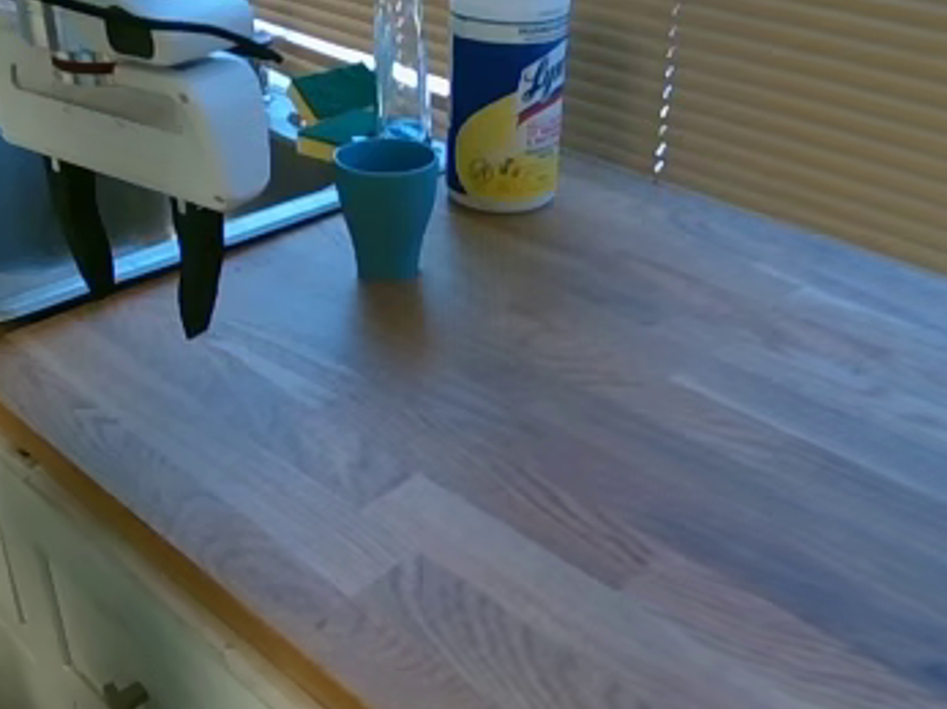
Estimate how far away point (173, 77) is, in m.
0.532
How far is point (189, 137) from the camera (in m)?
0.556
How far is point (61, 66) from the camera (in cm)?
57.3
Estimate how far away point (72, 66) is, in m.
0.567
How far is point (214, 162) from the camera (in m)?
0.549
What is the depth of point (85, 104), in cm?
59.5
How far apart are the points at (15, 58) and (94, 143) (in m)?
0.073
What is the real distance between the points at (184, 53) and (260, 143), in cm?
6.4
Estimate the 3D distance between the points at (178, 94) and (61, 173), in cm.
14.8
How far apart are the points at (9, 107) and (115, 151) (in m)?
0.092
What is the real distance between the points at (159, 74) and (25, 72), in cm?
12.9
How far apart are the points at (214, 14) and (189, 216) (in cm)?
11.3
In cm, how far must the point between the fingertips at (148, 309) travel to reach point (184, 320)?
4.7
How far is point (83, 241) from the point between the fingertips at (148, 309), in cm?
5.8
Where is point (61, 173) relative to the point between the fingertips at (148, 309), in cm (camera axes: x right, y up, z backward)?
-4.6, 8.1, 2.7
